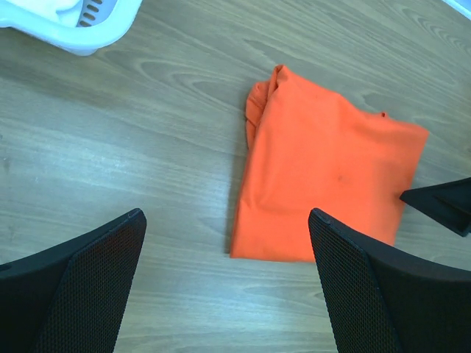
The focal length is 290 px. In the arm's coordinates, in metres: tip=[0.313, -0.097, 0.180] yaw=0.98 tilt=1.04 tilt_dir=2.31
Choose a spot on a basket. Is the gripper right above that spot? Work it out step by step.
Basket: pixel (77, 38)
Going straight down, the gripper lands at: (171, 214)
Offset right in the image ≈ -0.081 m
Offset up in the image ≈ 0.113 m
Image right, in the arm's axes = (cos(yaw), sin(yaw)) = (cos(0.98), sin(0.98)) = (0.557, 0.830)
Image up, in the arm's axes = (-sin(yaw), cos(yaw)) = (-0.830, 0.557)
Move = offset right × image right + offset up × image up = -0.081 × (0.557, 0.830) + 0.113 × (-0.830, 0.557) = (-0.139, -0.004) m
Goal = tip + move = (0.313, -0.097) + (-0.139, -0.004) = (0.174, -0.101) m
Length of the move = √((-0.139)² + (-0.004)²) = 0.139 m
Lined up (within 0.02 m)? 0.139 ≥ 0.02, so no
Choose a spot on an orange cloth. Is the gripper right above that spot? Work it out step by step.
Orange cloth: pixel (322, 154)
Going straight down, the gripper lands at: (171, 214)
Offset right in the image ≈ 0.170 m
Offset up in the image ≈ 0.070 m
Image right, in the arm's axes = (cos(yaw), sin(yaw)) = (cos(0.98), sin(0.98)) = (0.557, 0.830)
Image up, in the arm's axes = (-sin(yaw), cos(yaw)) = (-0.830, 0.557)
Move = offset right × image right + offset up × image up = 0.170 × (0.557, 0.830) + 0.070 × (-0.830, 0.557) = (0.037, 0.180) m
Goal = tip + move = (0.313, -0.097) + (0.037, 0.180) = (0.350, 0.083) m
Length of the move = √(0.037² + 0.180²) = 0.184 m
Lined up (within 0.02 m)? 0.184 ≥ 0.02, so no
